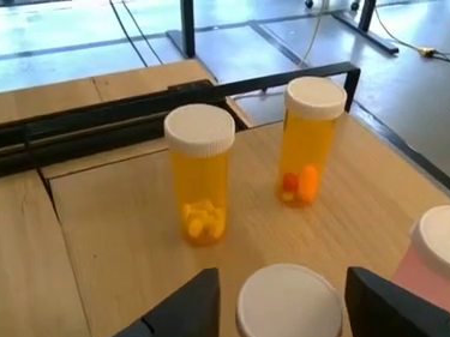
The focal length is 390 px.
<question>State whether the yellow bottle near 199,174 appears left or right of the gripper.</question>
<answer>Left.</answer>
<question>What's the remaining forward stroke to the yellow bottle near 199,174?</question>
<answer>56 millimeters.</answer>
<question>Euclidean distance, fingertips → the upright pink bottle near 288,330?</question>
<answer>20 millimeters.</answer>
